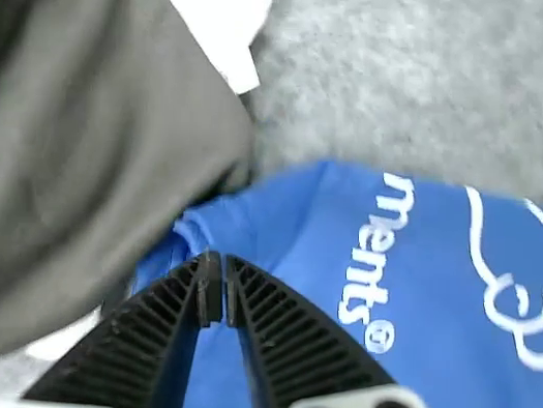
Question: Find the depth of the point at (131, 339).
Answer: 3.6 inches

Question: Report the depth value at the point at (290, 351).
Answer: 3.6 inches

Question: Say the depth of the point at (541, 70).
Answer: 7.2 inches

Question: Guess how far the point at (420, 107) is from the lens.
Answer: 7.3 inches

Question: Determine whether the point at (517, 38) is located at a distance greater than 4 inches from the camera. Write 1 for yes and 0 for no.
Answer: 1

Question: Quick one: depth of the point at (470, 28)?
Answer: 7.0 inches

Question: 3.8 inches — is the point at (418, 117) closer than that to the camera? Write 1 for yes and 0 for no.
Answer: 0

